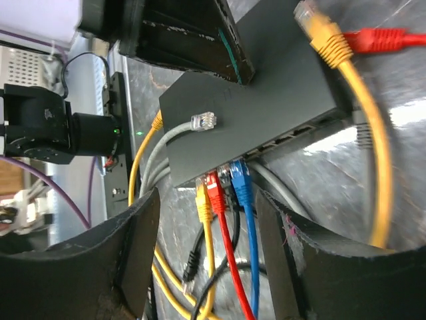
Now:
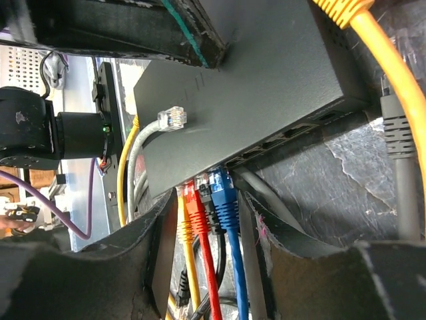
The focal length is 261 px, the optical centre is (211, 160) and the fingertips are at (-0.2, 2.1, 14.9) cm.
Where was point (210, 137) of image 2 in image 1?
[234, 136]
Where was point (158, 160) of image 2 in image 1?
[182, 155]
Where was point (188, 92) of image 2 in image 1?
[216, 102]
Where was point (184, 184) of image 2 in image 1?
[207, 173]
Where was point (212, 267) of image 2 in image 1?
[229, 237]
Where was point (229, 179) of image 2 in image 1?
[246, 168]
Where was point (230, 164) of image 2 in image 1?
[247, 156]
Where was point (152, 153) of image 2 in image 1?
[176, 149]
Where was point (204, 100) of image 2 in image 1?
[230, 108]
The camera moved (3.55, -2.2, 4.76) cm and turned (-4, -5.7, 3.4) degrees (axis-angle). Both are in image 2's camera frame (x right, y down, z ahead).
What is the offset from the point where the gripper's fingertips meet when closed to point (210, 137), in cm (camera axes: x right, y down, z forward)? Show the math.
Same point in image 1: (234, 136)
Lens distortion: small
With the camera's turn undone = (234, 136) rotated by (4, 5.7, -3.4) degrees = (259, 115)
Disparity in x = 259 - 210 = 49 px
Pixels from centre = 259 - 211 = 48 px
Depth = (focal length × move right - pixels from centre × move ahead) / disparity = (261 × 3.55 - 48 × 4.76) / 49 = (926.55 - 228.48) / 49 = 698.07 / 49 = 14.2 cm
Right of the camera = (x - centre x) × depth / focal length = (210 - 211) × 14.2 / 261 = -0.1 cm
Down from the camera = (y - centre y) × depth / focal length = (137 - 160) × 14.2 / 261 = -1.3 cm
Offset = (right, down, depth) - fingertips = (-0.1, -1.3, 14.2) - (-0.2, 2.1, 14.9) = (0.1, -3.4, -0.7) cm
Between the fingers? no
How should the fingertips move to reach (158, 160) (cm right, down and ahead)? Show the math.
Same point in image 1: (182, 155)
Lens distortion: small
With the camera's turn undone = (182, 155) rotated by (4, 5.7, -3.4) degrees = (207, 138)
Disparity in x = 207 - 158 = 49 px
Pixels from centre = 207 - 211 = -4 px
Depth = (focal length × move right - pixels from centre × move ahead) / disparity = (261 × 3.55 - (-4) × 4.76) / 49 = (926.55 - (-19.04)) / 49 = 945.59 / 49 = 19.3 cm
Right of the camera = (x - centre x) × depth / focal length = (158 - 211) × 19.3 / 261 = -3.9 cm
Down from the camera = (y - centre y) × depth / focal length = (160 - 160) × 19.3 / 261 = 0.0 cm
Offset = (right, down, depth) - fingertips = (-3.9, 0.0, 19.3) - (-0.2, 2.1, 14.9) = (-3.7, -2.1, 4.4) cm
Between the fingers? no
